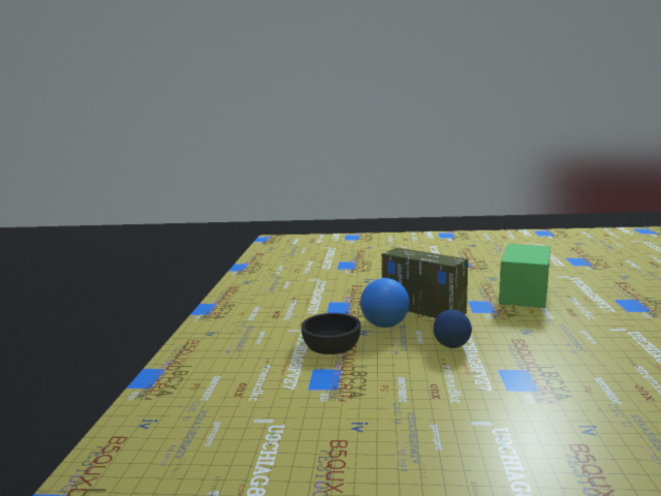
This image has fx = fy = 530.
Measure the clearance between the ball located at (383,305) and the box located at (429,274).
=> 2.2 cm
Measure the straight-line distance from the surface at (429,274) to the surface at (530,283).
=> 13.0 cm
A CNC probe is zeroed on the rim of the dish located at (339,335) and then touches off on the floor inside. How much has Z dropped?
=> 1.8 cm
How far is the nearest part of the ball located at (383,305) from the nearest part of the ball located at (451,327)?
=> 4.0 cm
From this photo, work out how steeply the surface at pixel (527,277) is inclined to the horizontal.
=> 90 degrees
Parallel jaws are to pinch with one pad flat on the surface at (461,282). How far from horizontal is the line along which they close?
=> 0 degrees
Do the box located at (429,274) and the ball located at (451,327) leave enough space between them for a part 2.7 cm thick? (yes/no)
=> yes
